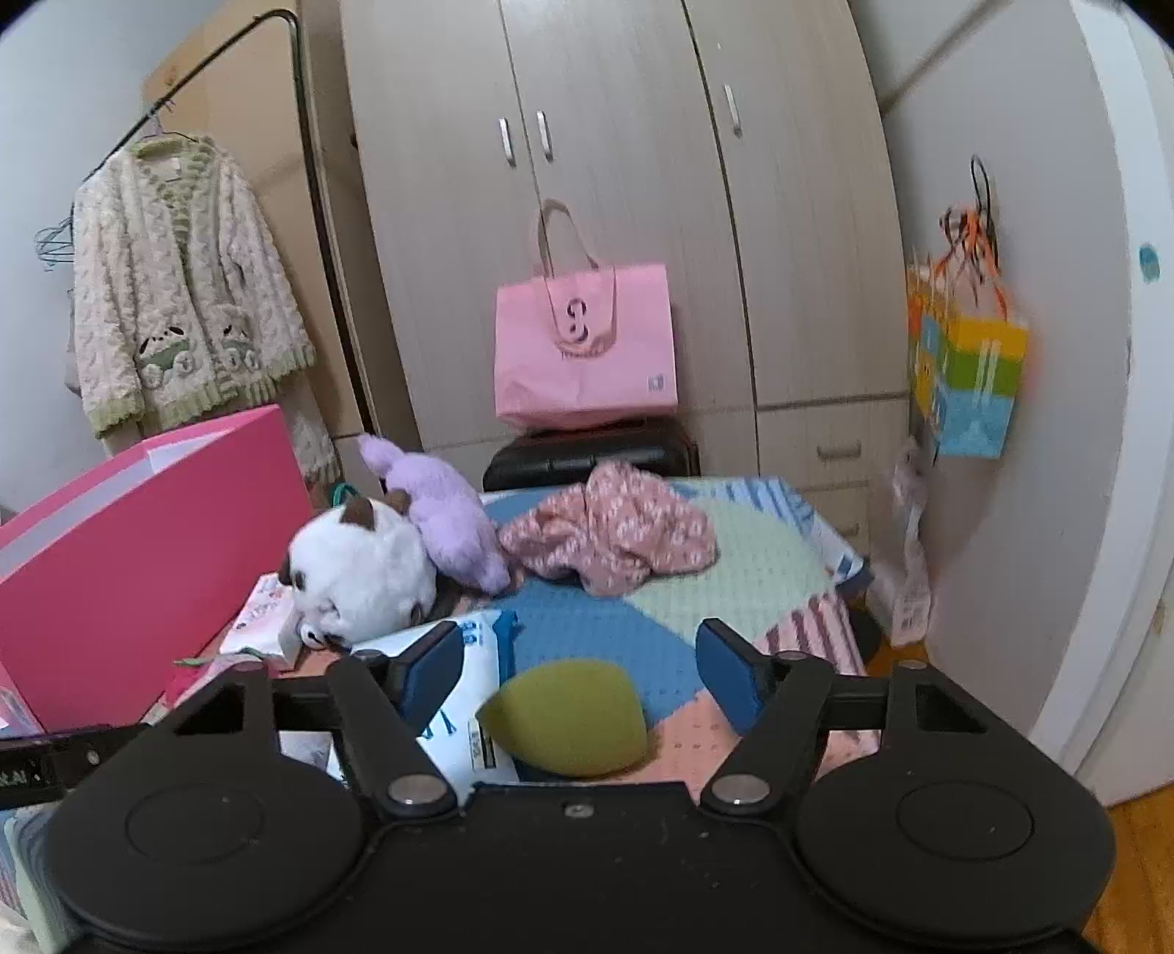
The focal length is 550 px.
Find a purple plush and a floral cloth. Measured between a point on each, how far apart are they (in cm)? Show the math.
Purple plush: at (441, 514), depth: about 27.6 cm
Floral cloth: at (610, 536), depth: about 27.1 cm
Gap in the image plane: about 8.7 cm
Depth gap = 27.6 - 27.1 = 0.5 cm
Distance = sqrt(gap in the image plane^2 + depth gap^2) = sqrt(8.7^2 + 0.5^2) = 8.7 cm
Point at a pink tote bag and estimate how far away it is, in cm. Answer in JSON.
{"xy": [584, 353], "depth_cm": 90.6}
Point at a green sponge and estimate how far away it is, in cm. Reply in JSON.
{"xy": [566, 723], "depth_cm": 16.2}
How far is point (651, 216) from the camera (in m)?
0.902
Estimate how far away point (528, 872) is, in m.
0.044
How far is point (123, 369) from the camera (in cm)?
72.3
